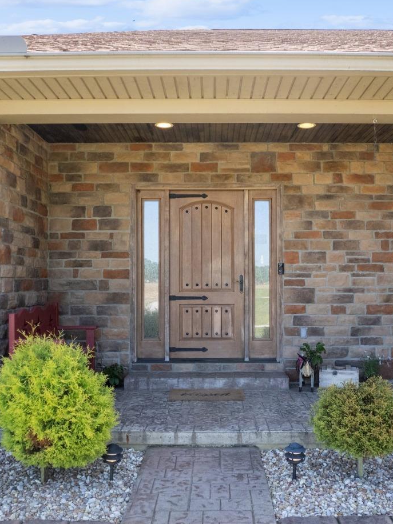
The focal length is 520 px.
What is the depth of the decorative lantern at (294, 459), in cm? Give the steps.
Edge pixels: (285, 447), (296, 479)
Physical size ≈ 23.0 cm
Size in the image = sqrt((296 - 285)^2 + (479 - 447)^2) = 34 px
Distance = focal length * physical size / size in the image = 520 * 23.0 / 34 = 351.8 cm
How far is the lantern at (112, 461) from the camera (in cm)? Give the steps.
Edge pixels: (122, 448), (109, 479)
Physical size ≈ 23.3 cm
Size in the image = sqrt((122 - 109)^2 + (479 - 448)^2) = 34 px
Distance = focal length * physical size / size in the image = 520 * 23.3 / 34 = 356.4 cm
